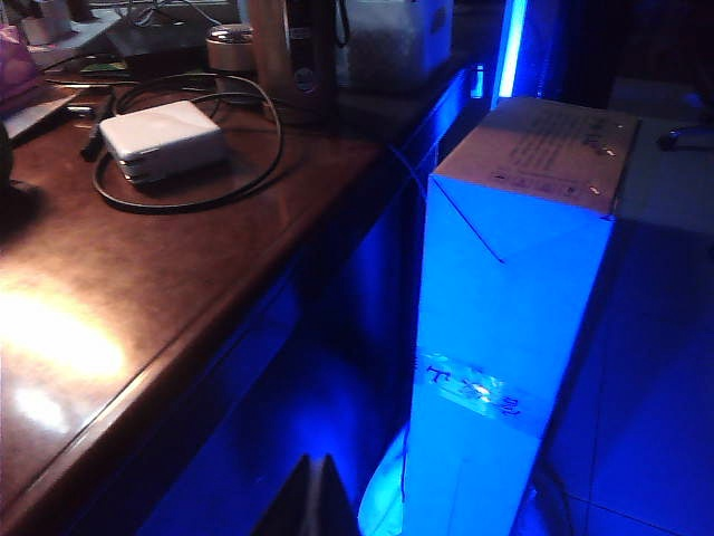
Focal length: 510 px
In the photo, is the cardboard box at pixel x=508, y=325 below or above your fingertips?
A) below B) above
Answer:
B
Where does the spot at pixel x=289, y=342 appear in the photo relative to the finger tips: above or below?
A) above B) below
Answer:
A
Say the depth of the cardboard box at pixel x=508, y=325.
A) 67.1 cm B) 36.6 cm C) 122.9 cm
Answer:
B
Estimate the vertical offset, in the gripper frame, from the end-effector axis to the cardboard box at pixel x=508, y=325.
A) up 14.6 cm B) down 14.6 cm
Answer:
B
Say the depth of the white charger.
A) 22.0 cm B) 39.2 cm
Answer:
B
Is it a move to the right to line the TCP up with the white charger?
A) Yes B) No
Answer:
B
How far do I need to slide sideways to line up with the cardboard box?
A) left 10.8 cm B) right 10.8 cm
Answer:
B
